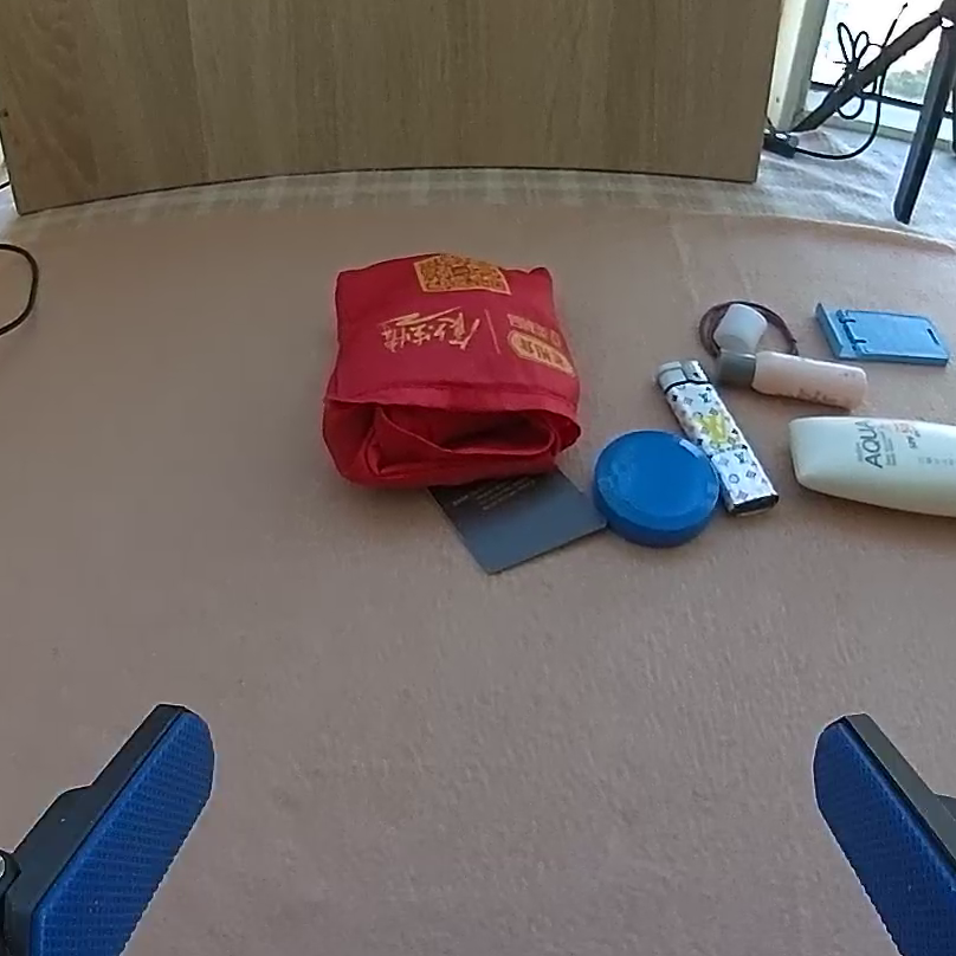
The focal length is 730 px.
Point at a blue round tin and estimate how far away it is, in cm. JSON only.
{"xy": [657, 488], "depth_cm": 27.6}
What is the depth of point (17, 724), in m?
0.220
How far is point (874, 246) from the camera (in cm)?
41.3
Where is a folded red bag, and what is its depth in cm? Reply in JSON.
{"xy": [447, 373], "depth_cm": 27.0}
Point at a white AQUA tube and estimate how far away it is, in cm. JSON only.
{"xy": [927, 467], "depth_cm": 27.1}
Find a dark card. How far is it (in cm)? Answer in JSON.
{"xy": [518, 521], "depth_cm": 28.0}
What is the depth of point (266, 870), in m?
0.199
